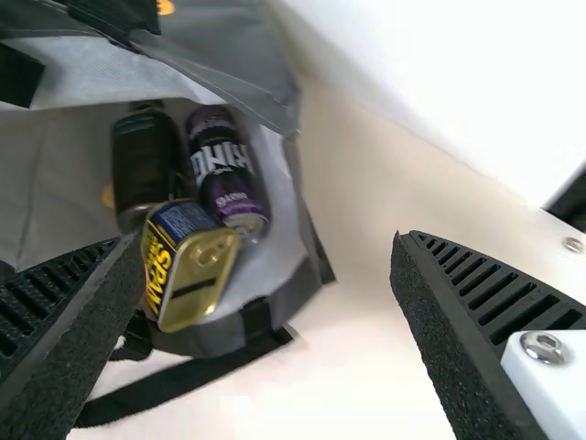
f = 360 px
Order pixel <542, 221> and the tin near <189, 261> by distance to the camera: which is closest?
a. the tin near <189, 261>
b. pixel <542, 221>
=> a
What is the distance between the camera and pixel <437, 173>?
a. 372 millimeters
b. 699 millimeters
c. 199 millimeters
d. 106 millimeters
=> a
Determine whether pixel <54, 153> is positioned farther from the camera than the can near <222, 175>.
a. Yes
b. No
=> a
